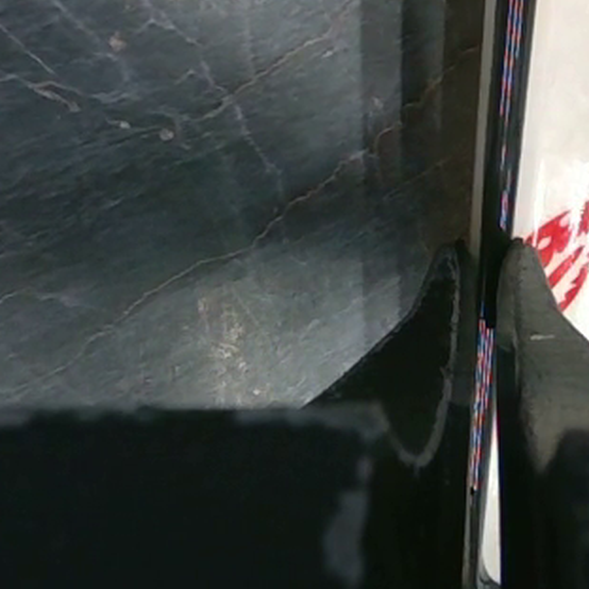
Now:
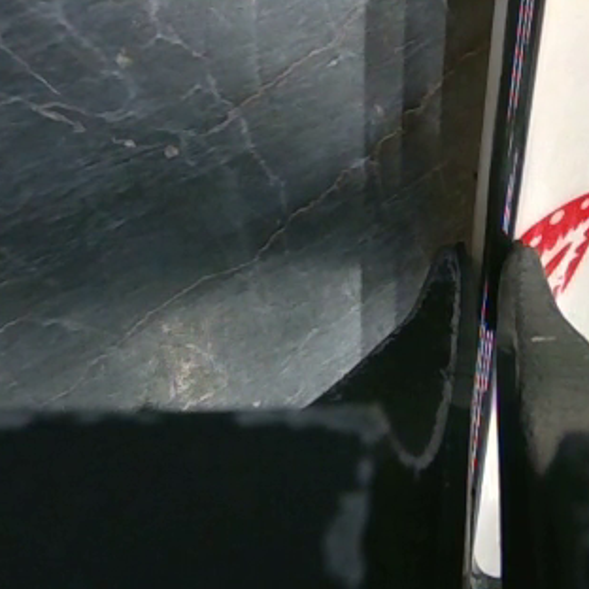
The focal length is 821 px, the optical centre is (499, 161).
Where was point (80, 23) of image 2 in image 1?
[73, 6]
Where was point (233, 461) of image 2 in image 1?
on the gripper
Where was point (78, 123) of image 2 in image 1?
[73, 103]
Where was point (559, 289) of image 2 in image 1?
[571, 294]
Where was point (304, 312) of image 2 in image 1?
[304, 302]
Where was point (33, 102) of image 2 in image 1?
[28, 81]
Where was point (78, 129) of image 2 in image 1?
[73, 108]
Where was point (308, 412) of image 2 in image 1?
on the gripper
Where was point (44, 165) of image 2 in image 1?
[40, 142]
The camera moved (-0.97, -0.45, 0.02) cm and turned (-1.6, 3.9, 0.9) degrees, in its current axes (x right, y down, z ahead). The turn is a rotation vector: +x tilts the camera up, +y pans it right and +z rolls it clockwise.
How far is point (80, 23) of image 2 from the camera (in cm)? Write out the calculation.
Same point in image 1: (73, 6)
Lens distortion: small
With the camera's turn undone = (73, 6) rotated by (1.6, -3.9, -0.9) degrees = (-6, -17)
Shift in x = -6 - 80 = -86 px
Pixels from centre = -6 - 499 = -505 px
Depth = (focal length × move right - pixels from centre × move ahead) / shift = (821 × (-0.97) - (-505) × 0.02) / (-86) = (-796.37 - (-10.1)) / (-86) = -786.27 / (-86) = 9.1 cm
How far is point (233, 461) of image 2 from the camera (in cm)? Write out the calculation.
Same point in image 1: it moves with the camera, so can't triangulate
Depth ≈ 3.2 cm
